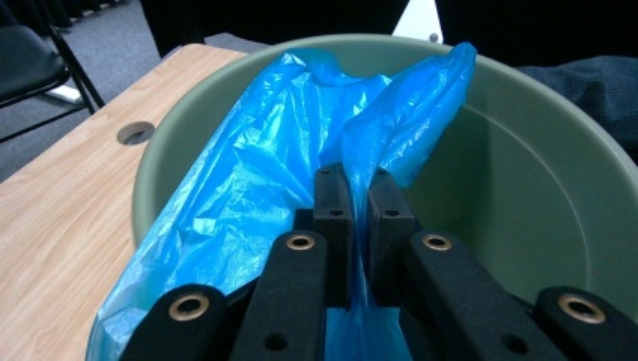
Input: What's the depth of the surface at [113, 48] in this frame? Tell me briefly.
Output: Around 179.9 cm.
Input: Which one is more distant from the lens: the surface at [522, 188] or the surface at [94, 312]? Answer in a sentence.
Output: The surface at [94, 312] lies farther out.
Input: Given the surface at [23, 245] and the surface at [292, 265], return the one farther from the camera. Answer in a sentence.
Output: The surface at [23, 245] is further.
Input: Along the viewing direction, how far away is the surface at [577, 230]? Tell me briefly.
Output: Somewhere near 15.8 cm.
